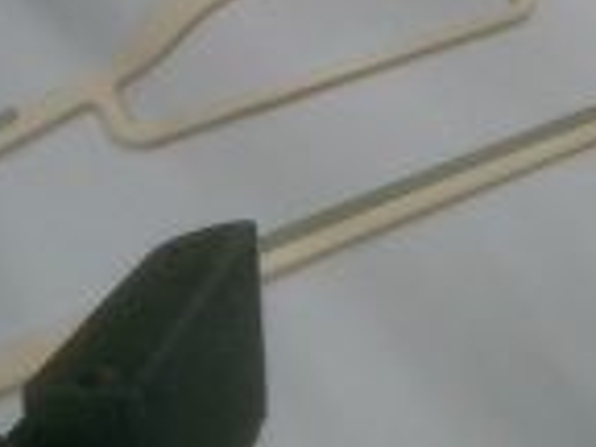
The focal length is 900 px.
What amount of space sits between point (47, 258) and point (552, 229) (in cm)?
14.8

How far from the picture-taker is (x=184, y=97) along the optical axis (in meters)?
0.29

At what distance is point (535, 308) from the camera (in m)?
0.26

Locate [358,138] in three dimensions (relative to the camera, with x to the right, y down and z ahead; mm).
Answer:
(20, -27, 287)

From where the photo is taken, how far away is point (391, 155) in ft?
0.93

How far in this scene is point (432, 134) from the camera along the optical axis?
28.8 centimetres

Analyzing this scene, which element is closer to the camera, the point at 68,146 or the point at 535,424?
the point at 535,424

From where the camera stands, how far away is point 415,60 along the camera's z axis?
0.30 m

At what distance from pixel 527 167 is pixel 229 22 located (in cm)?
11.2

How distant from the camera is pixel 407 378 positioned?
248 mm

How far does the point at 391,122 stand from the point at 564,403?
0.10 meters

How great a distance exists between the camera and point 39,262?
0.879 ft

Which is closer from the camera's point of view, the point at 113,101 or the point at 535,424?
the point at 535,424

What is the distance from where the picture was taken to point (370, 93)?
296mm

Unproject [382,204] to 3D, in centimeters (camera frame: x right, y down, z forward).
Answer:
(2.7, -0.6, 27.4)

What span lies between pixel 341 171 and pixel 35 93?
0.10 metres

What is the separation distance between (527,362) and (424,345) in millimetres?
30

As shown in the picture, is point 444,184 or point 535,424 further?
point 444,184

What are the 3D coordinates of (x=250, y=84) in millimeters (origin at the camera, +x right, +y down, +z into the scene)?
(-14, -45, 298)

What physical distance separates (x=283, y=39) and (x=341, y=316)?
0.336 ft

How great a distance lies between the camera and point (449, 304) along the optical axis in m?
0.26
